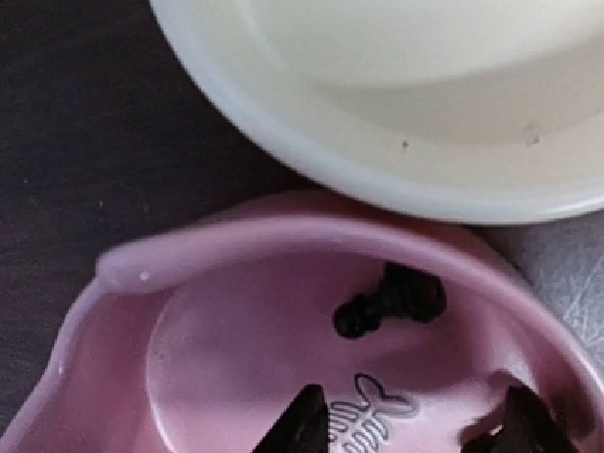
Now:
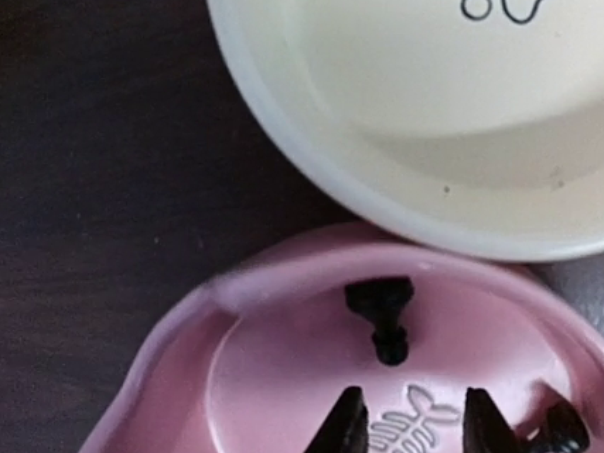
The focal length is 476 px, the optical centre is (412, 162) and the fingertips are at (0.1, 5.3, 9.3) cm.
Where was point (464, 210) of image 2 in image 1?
[426, 167]
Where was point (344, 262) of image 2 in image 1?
[274, 225]
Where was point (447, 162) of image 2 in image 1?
[406, 113]
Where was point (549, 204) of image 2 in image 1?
[524, 161]
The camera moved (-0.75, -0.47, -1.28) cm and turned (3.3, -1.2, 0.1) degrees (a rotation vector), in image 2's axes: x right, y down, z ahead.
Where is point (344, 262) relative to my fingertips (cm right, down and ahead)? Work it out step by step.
In image 1: (274, 225)
Lens distortion: small
Without the rotation = (274, 225) rotated by (-3.3, 1.2, -0.1) degrees = (284, 253)
Disparity in x = 284 − 344 = -60 px
Pixels from centre = 284 − 412 = -128 px
Depth = (focal length × move right − pixels from centre × move ahead) ÷ disparity = (476 × (-0.75) − (-128) × (-1.28)) ÷ (-60) = (-357 − 163.84) ÷ (-60) = -520.84 ÷ (-60) = 8.7 cm
Right of the camera = (x − centre x) × depth ÷ focal length = (344 − 412) × 8.7 ÷ 476 = -1.2 cm
Down from the camera = (y − centre y) × depth ÷ focal length = (262 − 162) × 8.7 ÷ 476 = 1.8 cm
From the fingertips = (right, down, depth) − fingertips = (-1.2, 1.8, 8.7) − (0.1, 5.3, 9.3) = (-1.3, -3.5, -0.6) cm
Between the fingers? no
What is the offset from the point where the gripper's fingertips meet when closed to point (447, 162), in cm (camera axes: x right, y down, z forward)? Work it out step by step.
In image 1: (406, 113)
Lens distortion: small
Without the rotation = (406, 113) rotated by (-3.3, 1.2, -0.1) degrees = (416, 141)
Disparity in x = 416 − 447 = -31 px
Pixels from centre = 416 − 412 = 4 px
Depth = (focal length × move right − pixels from centre × move ahead) ÷ disparity = (476 × (-0.75) − 4 × (-1.28)) ÷ (-31) = (-357 − (-5.12)) ÷ (-31) = -351.88 ÷ (-31) = 11.4 cm
Right of the camera = (x − centre x) × depth ÷ focal length = (447 − 412) × 11.4 ÷ 476 = 0.8 cm
Down from the camera = (y − centre y) × depth ÷ focal length = (162 − 162) × 11.4 ÷ 476 = 0.0 cm
From the fingertips = (right, down, depth) − fingertips = (0.8, 0.0, 11.4) − (0.1, 5.3, 9.3) = (0.7, -5.3, 2.1) cm
Between the fingers? no
